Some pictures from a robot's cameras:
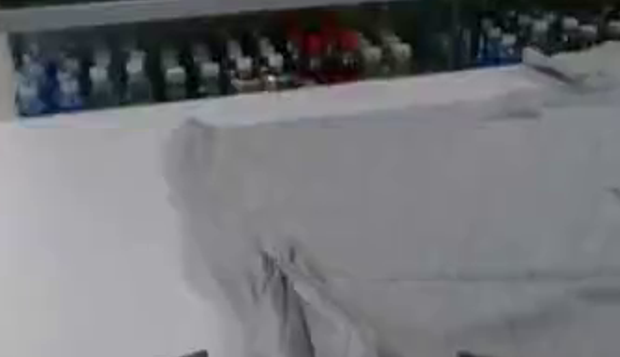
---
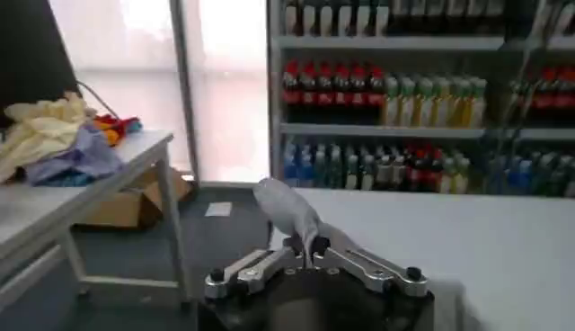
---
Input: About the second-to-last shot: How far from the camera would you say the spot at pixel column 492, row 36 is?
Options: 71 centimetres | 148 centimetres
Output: 148 centimetres
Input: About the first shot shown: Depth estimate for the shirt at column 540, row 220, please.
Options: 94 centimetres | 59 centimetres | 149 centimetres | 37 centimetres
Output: 37 centimetres
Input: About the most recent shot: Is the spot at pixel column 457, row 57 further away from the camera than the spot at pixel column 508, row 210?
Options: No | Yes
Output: Yes
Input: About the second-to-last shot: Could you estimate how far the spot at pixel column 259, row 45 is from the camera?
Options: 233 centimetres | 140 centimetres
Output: 140 centimetres
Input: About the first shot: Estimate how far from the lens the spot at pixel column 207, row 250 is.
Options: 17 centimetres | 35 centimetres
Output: 35 centimetres
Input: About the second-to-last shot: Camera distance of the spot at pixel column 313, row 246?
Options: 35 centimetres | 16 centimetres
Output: 35 centimetres
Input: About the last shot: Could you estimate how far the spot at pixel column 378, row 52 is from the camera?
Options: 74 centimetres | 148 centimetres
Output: 148 centimetres
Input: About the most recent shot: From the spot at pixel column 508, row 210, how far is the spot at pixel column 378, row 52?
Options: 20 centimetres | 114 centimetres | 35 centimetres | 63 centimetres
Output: 114 centimetres
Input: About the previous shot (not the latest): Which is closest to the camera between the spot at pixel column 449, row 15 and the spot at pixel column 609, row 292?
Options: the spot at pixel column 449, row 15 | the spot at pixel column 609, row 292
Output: the spot at pixel column 609, row 292
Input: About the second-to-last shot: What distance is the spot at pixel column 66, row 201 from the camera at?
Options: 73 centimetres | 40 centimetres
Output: 40 centimetres
